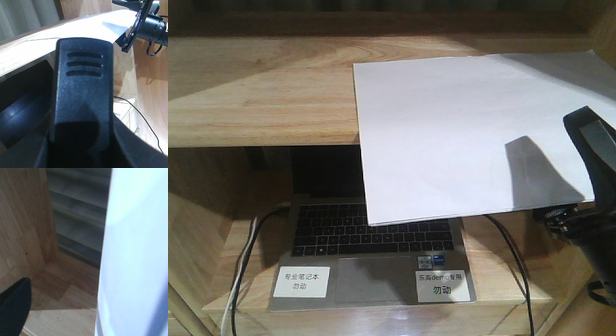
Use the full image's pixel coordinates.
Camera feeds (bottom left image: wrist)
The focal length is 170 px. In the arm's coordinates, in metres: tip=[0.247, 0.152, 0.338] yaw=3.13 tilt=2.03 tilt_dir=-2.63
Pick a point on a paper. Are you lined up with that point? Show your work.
Paper: pixel (140, 256)
Spot straight below the gripper: (112, 304)
Gap right in the picture ≈ 0.001 m
Gap up in the picture ≈ -0.053 m, ignoring height (the point only appears above the landing spot because of the viewpoint)
Picture right, in the arm's axes = (cos(yaw), sin(yaw)) = (cos(3.13), sin(3.13)) = (-1.000, 0.012)
Picture up, in the arm's axes = (-sin(yaw), cos(yaw)) = (-0.012, -1.000)
Move = gap right * picture right + gap up * picture up = 0.001 * (-1.000, 0.012) + (-0.053) * (-0.012, -1.000) = (0.000, 0.053) m
Target = tip + move = (0.247, 0.152) + (0.000, 0.053) = (0.247, 0.205) m
Length of the move = sqrt(0.000^2 + 0.053^2) = 0.053 m
Lined up (within 0.02 m)? 0.053 >= 0.02, so no
